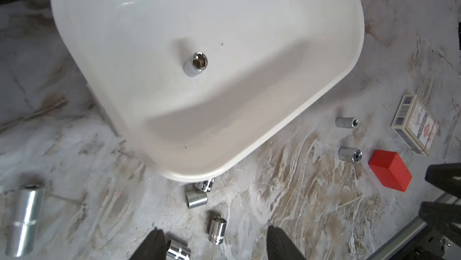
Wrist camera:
Splitting the picture with one vertical line so the small chrome socket at pixel (350, 154) and the short socket at pixel (217, 227) land on different sides, which side gets the small chrome socket at pixel (350, 154): right or left?
Answer:
right
Scanning the photo bottom row first and moving up, which gets encountered earlier, the small chrome socket at pixel (350, 154) or the short socket at pixel (217, 227)?
Answer:
the short socket
If a plate must go to the left of both the small chrome socket at pixel (350, 154) and the short socket at pixel (217, 227) in the image, which one must it go beside, the small chrome socket at pixel (350, 154) or the short socket at pixel (217, 227)?
Answer:
the short socket
